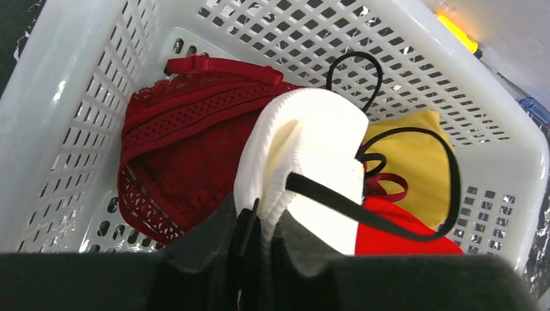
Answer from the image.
- viewer distance to the point at (409, 91): 9 inches
- the point at (182, 244) distance to camera: 3 inches
- viewer distance to the point at (233, 52): 9 inches
- larger camera distance the point at (56, 85) or the point at (168, 66): The point at (168, 66)
- line length the point at (168, 66) to the point at (409, 91): 7 inches
- depth of the point at (75, 18): 4 inches
- camera range to the point at (69, 118): 4 inches
